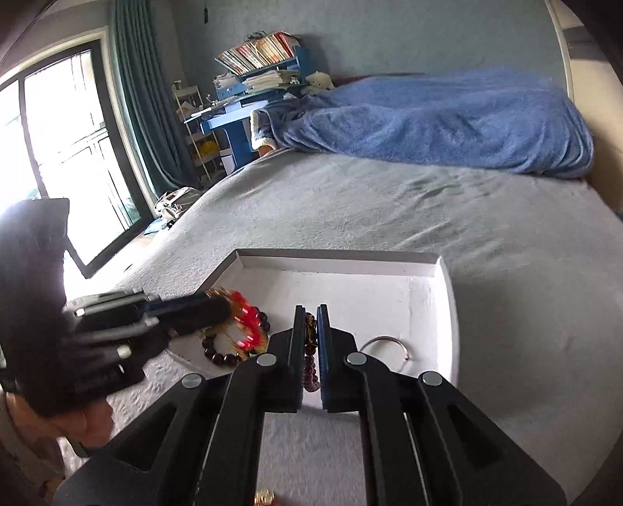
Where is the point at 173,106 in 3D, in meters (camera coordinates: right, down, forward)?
(-1.173, -1.288, 1.534)

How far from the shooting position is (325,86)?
1267 millimetres

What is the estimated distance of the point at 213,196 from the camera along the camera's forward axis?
641 millimetres

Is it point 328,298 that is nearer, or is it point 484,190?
point 328,298

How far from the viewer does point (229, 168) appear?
187.9 cm

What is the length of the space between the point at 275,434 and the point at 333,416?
0.173ft

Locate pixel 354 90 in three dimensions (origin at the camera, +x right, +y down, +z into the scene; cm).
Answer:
(21.6, -78.1, 92.5)

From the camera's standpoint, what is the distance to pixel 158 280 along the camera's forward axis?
0.388 m

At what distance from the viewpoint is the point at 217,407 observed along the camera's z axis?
6.4cm

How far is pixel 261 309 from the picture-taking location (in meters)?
0.292

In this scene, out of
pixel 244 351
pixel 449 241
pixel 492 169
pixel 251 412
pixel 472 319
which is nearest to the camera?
pixel 251 412

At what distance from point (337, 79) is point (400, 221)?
4.721ft

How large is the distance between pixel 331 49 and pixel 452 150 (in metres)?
1.222

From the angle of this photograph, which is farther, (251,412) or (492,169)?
(492,169)

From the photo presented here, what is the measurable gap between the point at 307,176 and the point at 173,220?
116.1 cm

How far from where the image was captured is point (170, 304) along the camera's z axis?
127 mm

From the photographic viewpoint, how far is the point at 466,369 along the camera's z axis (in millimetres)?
169
